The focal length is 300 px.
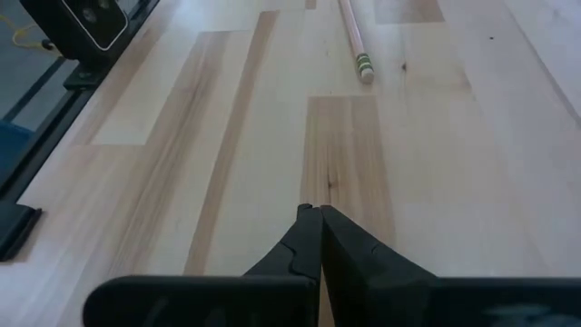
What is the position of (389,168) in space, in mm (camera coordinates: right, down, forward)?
(46, 2, 135)

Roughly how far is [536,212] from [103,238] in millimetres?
181

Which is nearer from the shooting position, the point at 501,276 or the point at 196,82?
the point at 501,276

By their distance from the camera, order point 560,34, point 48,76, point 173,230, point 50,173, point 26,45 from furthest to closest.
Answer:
point 26,45 → point 48,76 → point 560,34 → point 50,173 → point 173,230

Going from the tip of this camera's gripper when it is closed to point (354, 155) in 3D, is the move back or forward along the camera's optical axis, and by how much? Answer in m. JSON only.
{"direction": "forward", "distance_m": 0.032}

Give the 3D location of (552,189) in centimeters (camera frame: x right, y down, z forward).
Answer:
(10.9, 1.0, 12.1)

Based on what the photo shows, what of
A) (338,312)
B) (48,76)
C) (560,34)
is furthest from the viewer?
(48,76)

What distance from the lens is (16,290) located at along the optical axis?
117mm

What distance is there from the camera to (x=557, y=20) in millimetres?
189

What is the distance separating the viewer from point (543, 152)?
132mm

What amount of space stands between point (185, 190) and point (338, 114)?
8.7 centimetres

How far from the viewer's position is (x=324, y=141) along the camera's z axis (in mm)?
148

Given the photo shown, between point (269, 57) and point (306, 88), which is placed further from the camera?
point (269, 57)

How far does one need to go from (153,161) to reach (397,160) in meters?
0.121

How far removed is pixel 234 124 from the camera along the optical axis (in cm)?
16.2

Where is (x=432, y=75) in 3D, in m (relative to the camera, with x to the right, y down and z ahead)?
(0.082, -0.052, 0.170)

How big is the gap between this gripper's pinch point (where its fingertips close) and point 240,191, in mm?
43

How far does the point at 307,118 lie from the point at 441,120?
69 mm

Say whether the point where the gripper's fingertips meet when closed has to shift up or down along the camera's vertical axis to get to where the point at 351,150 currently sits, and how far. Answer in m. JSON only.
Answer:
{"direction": "up", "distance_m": 0.026}

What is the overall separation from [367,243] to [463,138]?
0.326 ft

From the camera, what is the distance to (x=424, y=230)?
0.116m

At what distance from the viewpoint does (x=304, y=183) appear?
135mm

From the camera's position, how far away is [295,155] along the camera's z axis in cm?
14.5

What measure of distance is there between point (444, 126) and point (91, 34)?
0.717 ft

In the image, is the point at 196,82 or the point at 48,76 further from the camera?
the point at 48,76

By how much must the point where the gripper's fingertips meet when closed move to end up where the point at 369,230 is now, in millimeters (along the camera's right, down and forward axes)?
(21, 8, 10)

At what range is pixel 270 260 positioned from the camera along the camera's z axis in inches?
2.55
